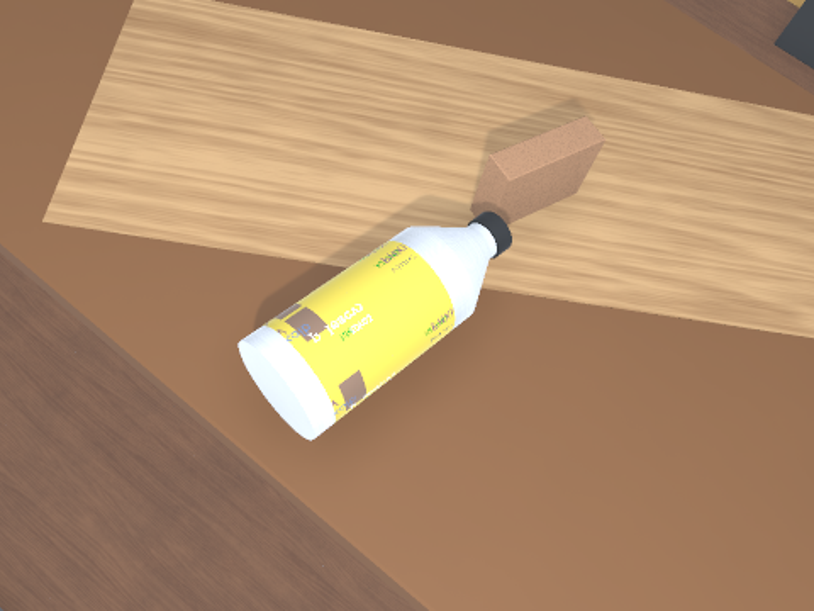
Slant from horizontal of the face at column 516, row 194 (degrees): 90
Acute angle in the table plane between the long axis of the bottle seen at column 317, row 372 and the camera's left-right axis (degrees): 42
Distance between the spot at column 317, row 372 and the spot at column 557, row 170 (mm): 230
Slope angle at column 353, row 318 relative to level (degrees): 6
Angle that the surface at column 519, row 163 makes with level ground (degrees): 1
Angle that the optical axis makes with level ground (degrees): 61
